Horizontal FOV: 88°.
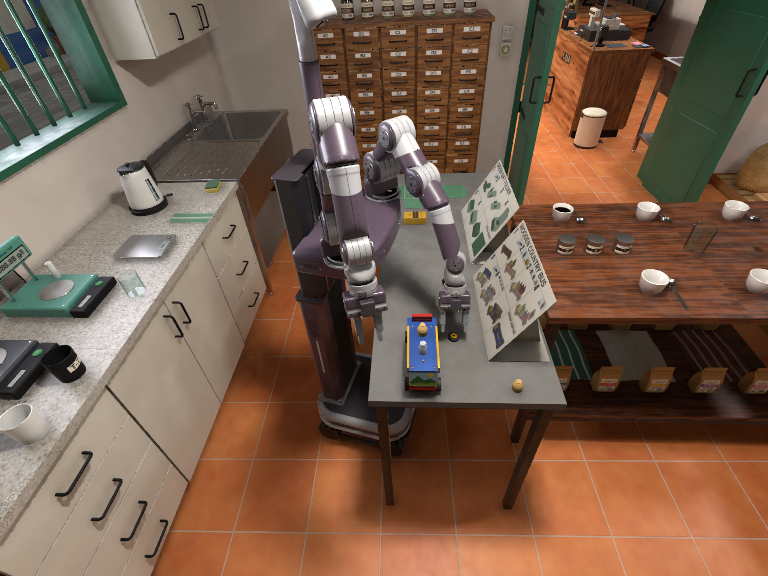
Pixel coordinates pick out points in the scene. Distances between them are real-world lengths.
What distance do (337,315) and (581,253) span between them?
1.013m

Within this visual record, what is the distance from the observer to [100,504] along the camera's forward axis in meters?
1.273

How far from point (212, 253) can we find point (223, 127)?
1661 mm

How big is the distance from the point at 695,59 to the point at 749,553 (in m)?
3.289

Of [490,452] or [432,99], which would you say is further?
[432,99]

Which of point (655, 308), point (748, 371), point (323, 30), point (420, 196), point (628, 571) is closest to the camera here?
point (420, 196)

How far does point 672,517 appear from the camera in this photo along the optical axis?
1684mm

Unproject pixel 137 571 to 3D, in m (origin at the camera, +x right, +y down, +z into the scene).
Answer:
(-0.890, 1.023, 1.445)

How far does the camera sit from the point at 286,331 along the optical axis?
2.586 m

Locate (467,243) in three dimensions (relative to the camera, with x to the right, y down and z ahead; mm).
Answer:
(367, -196, 1761)

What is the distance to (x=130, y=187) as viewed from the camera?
190.3 cm

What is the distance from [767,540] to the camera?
5.272 ft

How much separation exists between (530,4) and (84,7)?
2782 mm

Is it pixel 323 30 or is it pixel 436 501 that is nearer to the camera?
pixel 436 501

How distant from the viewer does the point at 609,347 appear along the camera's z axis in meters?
2.051

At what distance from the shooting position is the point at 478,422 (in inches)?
80.64

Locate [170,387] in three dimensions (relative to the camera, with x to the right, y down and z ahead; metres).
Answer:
(-0.877, 0.409, 1.644)

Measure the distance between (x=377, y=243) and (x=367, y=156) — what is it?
0.327 meters

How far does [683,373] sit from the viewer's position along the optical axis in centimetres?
191.9

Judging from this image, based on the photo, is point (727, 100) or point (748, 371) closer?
point (748, 371)

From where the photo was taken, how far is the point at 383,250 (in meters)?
1.233

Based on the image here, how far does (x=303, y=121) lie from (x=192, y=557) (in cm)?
322.1

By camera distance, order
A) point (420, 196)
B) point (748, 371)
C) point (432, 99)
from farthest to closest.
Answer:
point (432, 99) → point (748, 371) → point (420, 196)
